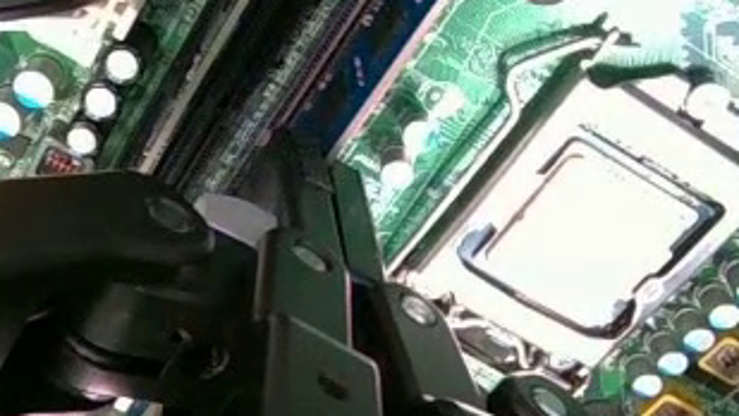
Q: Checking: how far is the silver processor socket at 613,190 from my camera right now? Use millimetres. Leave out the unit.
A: 181
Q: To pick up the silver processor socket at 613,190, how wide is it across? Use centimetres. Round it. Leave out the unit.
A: 6
